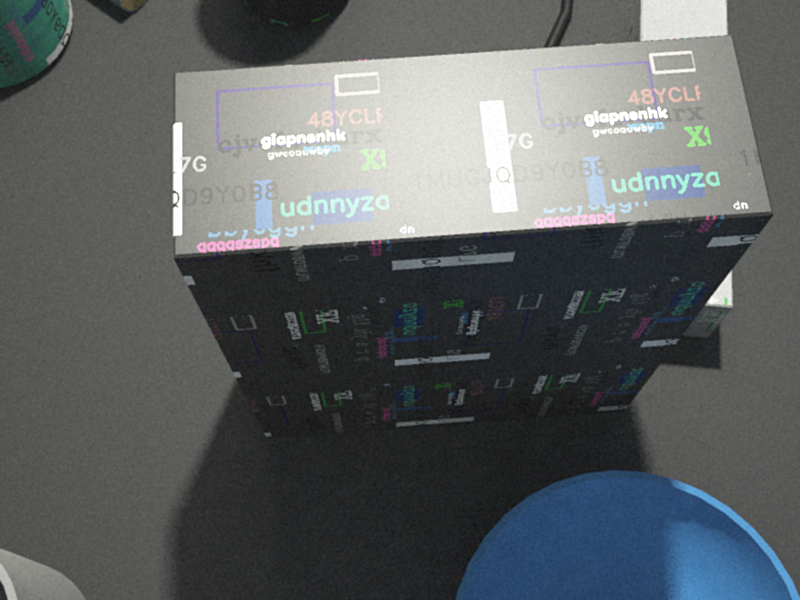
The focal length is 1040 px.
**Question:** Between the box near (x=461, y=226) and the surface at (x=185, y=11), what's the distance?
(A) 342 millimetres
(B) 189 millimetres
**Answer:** A

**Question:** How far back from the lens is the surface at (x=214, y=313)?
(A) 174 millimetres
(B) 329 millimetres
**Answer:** B

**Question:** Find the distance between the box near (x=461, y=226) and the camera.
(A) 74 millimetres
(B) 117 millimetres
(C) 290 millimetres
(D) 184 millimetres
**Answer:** C

